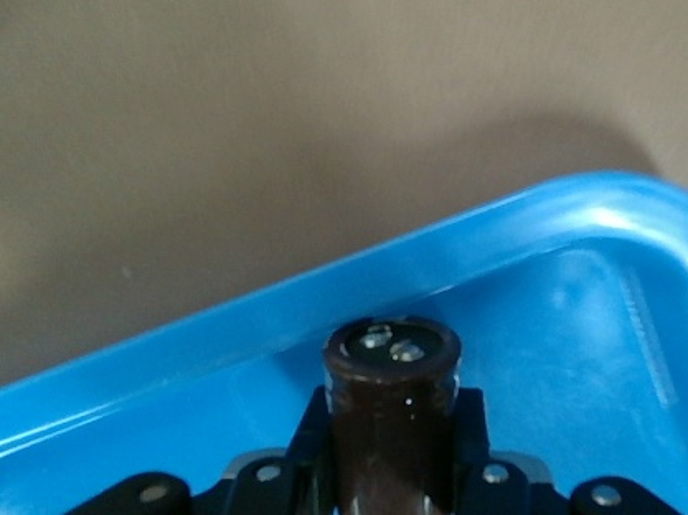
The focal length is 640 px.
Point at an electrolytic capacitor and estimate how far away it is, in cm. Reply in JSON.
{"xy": [386, 444], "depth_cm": 12.7}
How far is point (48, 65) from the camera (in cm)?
15.8
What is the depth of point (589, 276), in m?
0.168
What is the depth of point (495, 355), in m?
0.174
